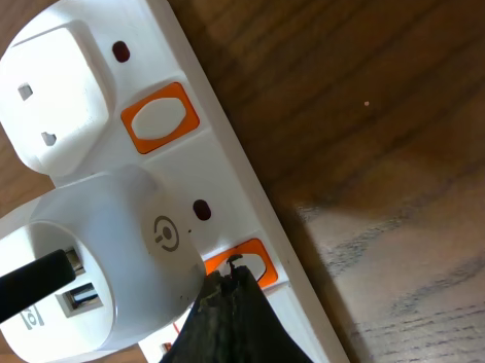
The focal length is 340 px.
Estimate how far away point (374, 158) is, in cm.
10.3
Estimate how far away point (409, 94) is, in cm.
9.6
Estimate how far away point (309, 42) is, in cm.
10.3
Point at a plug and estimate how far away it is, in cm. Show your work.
Position in the image: (49, 104)
Edges: (20, 42), (81, 160)
Span in the image = √((81 - 20)² + (160 - 42)²) = 133 px
Real span ≈ 4.4 cm
Distance from the camera = focal length · real span / span in the image = 340 · 4.4 / 133 = 11.2 cm
